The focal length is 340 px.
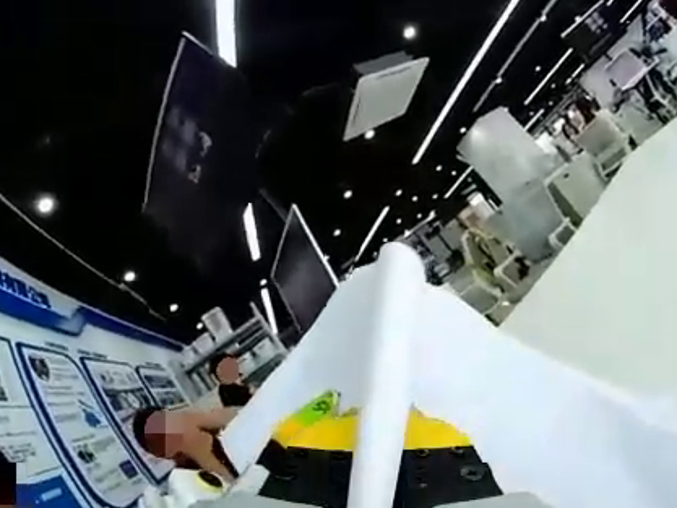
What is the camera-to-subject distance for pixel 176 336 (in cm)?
479.9

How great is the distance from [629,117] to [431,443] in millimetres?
4275

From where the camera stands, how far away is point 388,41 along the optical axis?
290.4 cm

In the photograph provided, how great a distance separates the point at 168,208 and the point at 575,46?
9.601 feet

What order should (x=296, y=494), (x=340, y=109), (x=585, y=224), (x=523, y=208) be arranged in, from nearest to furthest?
(x=296, y=494), (x=585, y=224), (x=523, y=208), (x=340, y=109)

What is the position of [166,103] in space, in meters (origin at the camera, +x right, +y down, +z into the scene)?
(-0.433, -0.368, 0.710)

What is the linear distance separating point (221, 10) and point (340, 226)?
3983 mm

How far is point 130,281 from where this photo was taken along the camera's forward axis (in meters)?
3.42

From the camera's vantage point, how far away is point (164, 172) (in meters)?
0.84

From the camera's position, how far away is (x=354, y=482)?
0.07 m

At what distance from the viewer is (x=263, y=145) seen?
0.65 m

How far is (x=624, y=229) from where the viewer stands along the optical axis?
1.167 ft

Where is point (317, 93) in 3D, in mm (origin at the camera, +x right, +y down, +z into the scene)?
(-235, -1545, 3050)

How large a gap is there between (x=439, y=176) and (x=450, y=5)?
8.752ft

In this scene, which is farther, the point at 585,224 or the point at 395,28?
the point at 395,28

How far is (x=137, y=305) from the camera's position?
3.85m

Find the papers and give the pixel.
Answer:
(383, 401)

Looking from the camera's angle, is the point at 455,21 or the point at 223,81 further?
the point at 455,21
